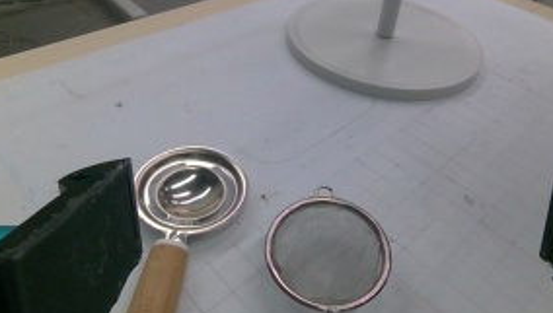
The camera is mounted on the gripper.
* **the spot at pixel column 374, row 247-the spot at pixel column 437, row 69 closer to camera:** the spot at pixel column 374, row 247
* **depth reading for the spot at pixel column 18, row 214:** 10.6 inches
* **the metal spoon bowl at column 189, row 189 depth from viewpoint:** 10.8 inches
